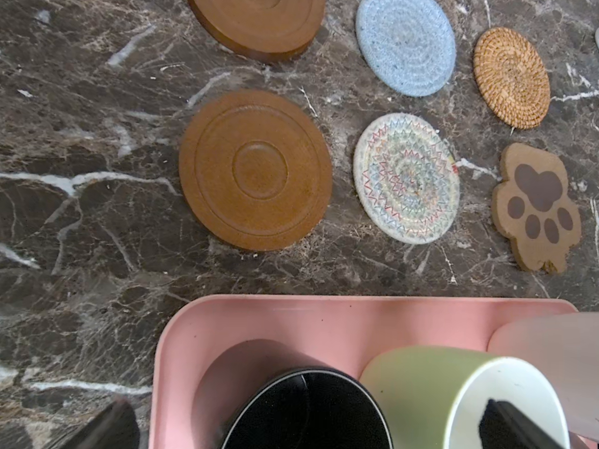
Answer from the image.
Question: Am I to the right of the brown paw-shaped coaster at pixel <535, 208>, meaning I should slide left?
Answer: Nope.

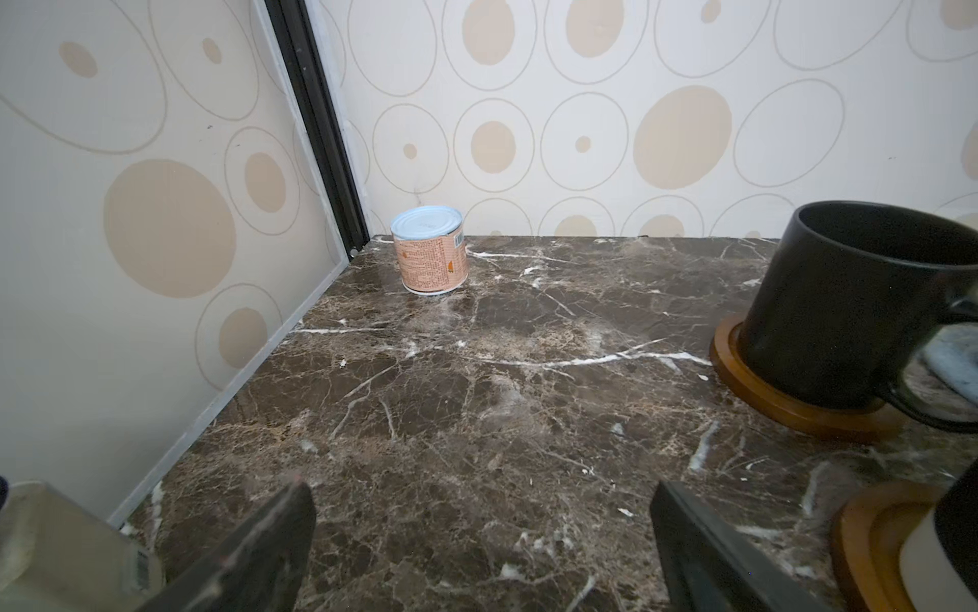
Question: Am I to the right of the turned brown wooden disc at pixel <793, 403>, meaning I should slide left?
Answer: Nope.

